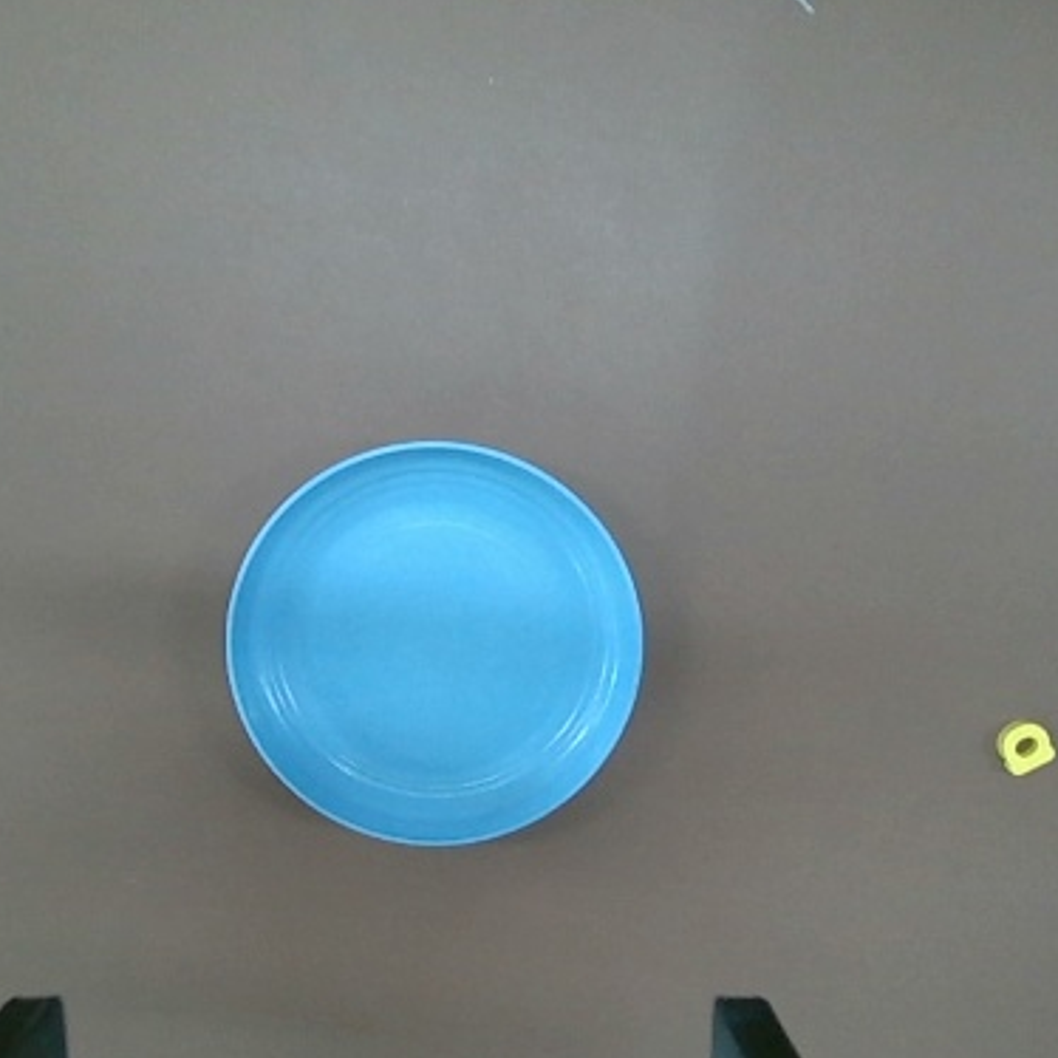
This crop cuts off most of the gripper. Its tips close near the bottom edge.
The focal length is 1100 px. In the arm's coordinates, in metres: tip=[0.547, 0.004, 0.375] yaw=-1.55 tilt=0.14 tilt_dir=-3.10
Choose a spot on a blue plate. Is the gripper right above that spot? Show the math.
Blue plate: pixel (437, 615)
Where the gripper would land: (437, 560)
Offset right in the picture ≈ -0.001 m
Offset up in the picture ≈ -0.027 m
Picture right, in the arm's axes = (cos(yaw), sin(yaw)) = (cos(-1.55), sin(-1.55)) = (0.021, -1.000)
Picture up, in the arm's axes = (-sin(yaw), cos(yaw)) = (1.000, 0.021)
Move = offset right * picture right + offset up * picture up = -0.001 * (0.021, -1.000) + (-0.027) * (1.000, 0.021) = (-0.027, 0.000) m
Goal = tip + move = (0.547, 0.004) + (-0.027, 0.000) = (0.520, 0.004) m
Length of the move = sqrt((-0.027)^2 + 0.000^2) = 0.027 m
Lined up (within 0.02 m)? 0.027 >= 0.02, so no
